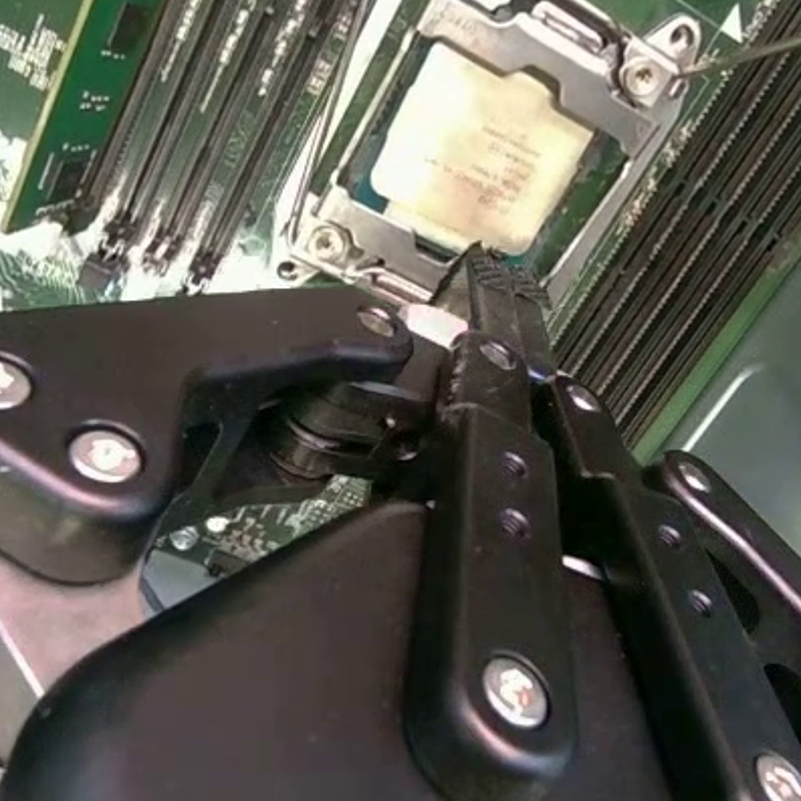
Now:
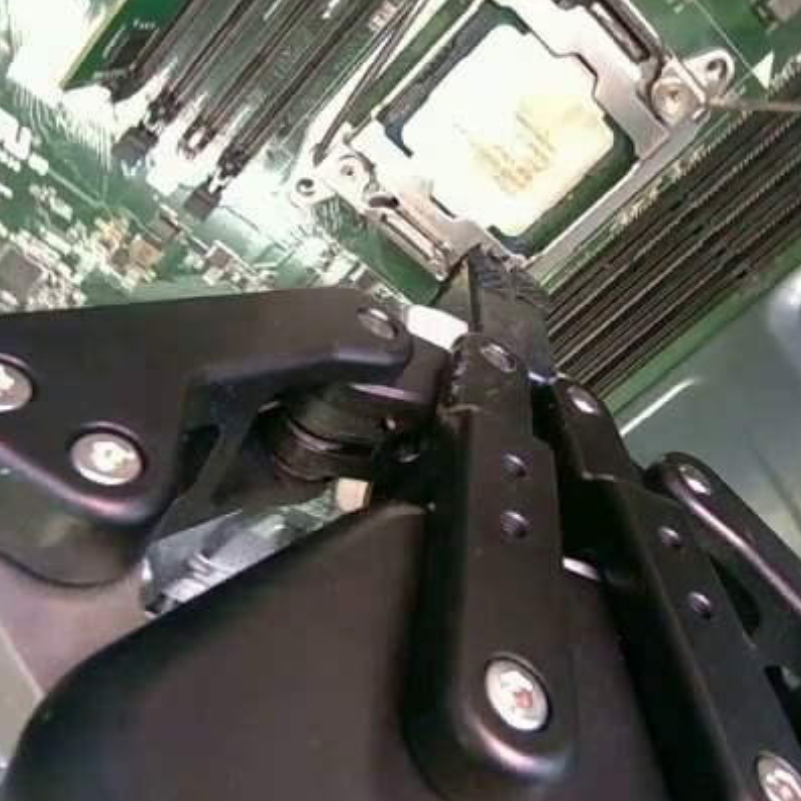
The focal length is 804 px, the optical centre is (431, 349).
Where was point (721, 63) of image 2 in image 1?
[685, 30]
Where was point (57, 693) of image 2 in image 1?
on the gripper
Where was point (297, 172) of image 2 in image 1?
[274, 258]
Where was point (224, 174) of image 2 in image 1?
[198, 278]
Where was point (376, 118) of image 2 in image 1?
[337, 183]
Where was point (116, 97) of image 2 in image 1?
[70, 229]
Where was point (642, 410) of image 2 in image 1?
[705, 416]
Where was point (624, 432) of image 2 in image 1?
[692, 444]
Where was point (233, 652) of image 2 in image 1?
on the gripper
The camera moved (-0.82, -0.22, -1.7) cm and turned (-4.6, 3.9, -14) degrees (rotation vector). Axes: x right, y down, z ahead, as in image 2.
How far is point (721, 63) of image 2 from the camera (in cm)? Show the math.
Same point in image 1: (685, 30)
Lens distortion: small
Without the rotation = (685, 30) rotated by (4.6, -3.9, 14) degrees = (711, 28)
Disparity in y = 28 - 63 = -35 px
Pixels from centre = 28 - 349 = -321 px
Depth = (focal length · move down - pixels from centre · move ahead) / disparity = (804 · (-0.22) - (-321) · (-1.7)) / (-35) = (-176.88 - 545.7) / (-35) = -722.58 / (-35) = 20.6 cm
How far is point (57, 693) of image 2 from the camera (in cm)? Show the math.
Same point in image 1: it moves with the camera, so can't triangulate
Depth by eye ≈ 5.6 cm
